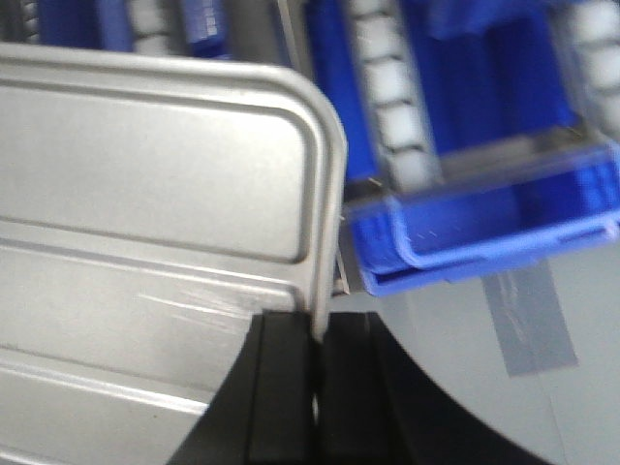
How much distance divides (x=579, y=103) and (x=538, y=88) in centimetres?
15.8

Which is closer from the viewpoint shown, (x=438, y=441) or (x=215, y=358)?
(x=438, y=441)

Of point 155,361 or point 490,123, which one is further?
point 490,123

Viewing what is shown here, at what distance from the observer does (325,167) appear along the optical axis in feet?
0.434

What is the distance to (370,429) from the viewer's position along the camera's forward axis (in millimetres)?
78

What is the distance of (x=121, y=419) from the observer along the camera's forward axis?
15.6 centimetres

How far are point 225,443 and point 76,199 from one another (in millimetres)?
104

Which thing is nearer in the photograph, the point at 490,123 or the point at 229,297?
the point at 229,297

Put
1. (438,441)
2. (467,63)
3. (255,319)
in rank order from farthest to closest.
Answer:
(467,63) > (255,319) > (438,441)

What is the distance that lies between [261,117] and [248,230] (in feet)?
0.106

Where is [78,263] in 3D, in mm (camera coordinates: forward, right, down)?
(153, -73, 14)

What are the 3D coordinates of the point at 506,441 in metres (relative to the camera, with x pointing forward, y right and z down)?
(0.068, 0.028, 0.032)

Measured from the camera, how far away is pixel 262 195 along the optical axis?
137 millimetres

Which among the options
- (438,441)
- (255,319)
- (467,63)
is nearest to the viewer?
(438,441)

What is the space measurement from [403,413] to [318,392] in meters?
0.021

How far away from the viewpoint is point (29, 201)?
0.151 metres

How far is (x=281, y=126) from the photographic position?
13.3 cm

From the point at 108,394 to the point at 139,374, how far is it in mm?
14

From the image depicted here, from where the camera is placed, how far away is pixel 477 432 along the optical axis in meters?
0.070

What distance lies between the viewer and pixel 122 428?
15.6cm

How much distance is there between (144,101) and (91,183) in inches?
1.20

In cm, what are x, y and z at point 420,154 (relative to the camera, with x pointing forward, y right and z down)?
(33.4, 7.7, -4.3)

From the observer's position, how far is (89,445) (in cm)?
15.9
